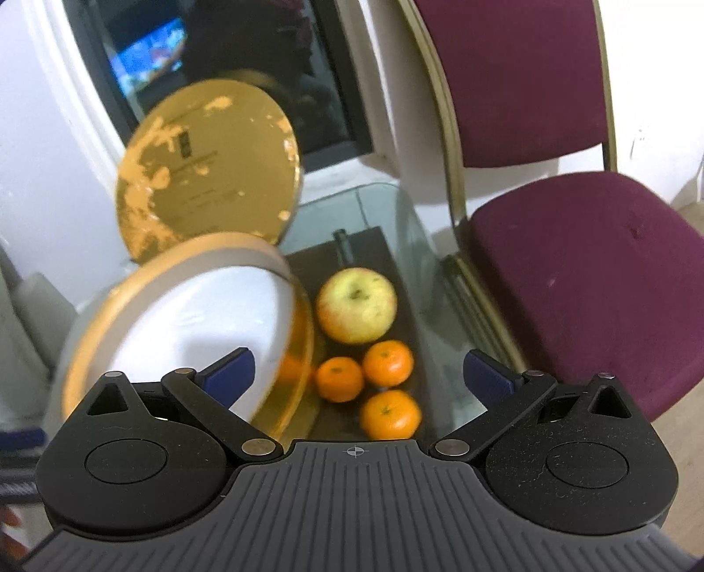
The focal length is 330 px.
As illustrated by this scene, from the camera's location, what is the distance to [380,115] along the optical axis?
0.53 meters

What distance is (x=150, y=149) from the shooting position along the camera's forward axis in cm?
44.1

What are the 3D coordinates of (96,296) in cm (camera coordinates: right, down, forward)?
(-59.7, 2.5, 56.8)

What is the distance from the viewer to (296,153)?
455 mm

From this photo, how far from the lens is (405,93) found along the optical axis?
463 mm

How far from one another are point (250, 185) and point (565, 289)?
0.45 m

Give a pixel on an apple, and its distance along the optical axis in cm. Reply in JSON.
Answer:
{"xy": [357, 306], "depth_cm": 30.9}

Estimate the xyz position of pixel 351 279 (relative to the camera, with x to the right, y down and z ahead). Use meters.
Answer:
(-0.009, -0.007, 0.322)

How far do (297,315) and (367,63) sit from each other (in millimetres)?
438

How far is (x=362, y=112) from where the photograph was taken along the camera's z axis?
0.59 metres

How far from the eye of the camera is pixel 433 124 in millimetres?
496

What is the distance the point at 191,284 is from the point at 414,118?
0.44 metres

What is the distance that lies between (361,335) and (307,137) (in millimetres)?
484

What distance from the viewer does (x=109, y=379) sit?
0.07 m

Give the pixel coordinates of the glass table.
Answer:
(379, 207)

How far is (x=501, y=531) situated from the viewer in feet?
0.12

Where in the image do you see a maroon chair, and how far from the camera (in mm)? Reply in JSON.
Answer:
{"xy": [590, 264], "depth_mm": 338}

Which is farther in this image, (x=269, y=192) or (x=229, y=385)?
(x=269, y=192)

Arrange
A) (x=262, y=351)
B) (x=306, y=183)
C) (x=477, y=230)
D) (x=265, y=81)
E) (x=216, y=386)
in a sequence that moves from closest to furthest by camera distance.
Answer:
(x=216, y=386)
(x=262, y=351)
(x=477, y=230)
(x=265, y=81)
(x=306, y=183)

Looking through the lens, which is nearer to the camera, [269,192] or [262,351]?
[262,351]
